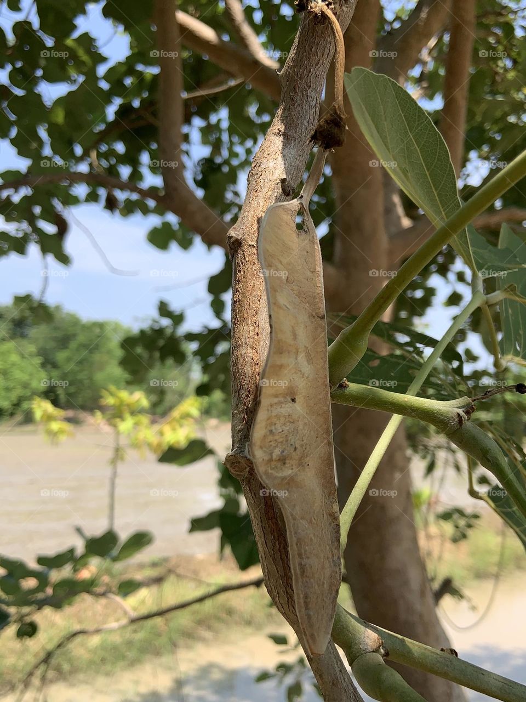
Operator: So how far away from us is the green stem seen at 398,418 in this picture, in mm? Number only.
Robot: 263
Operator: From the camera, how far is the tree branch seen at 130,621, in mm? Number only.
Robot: 614
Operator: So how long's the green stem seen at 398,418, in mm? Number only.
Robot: 89
